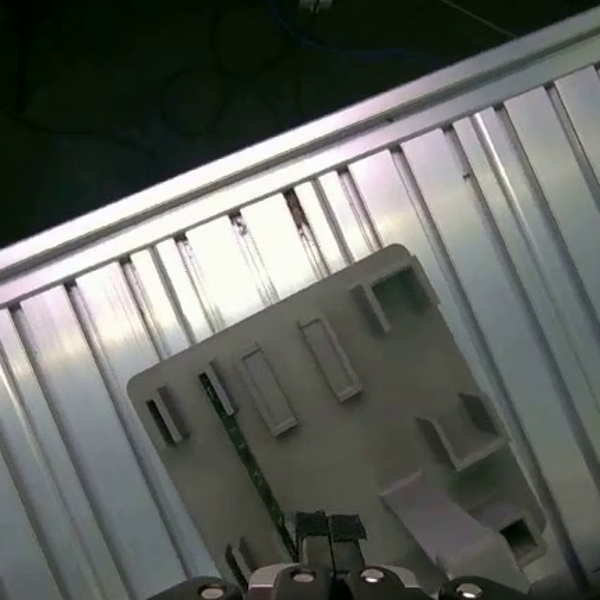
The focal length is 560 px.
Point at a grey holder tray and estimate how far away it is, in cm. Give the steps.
Position in the image: (353, 399)
Edge pixels: (206, 543), (487, 402)
Apparent size = sqrt((487 - 206)**2 + (543 - 402)**2) = 314 px
Physical size ~ 19.8 cm
Depth = focal length * physical size / apparent size = 560 * 19.8 / 314 = 35.3 cm
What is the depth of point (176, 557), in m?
0.361
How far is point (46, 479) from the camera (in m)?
0.362
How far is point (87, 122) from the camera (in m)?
1.170
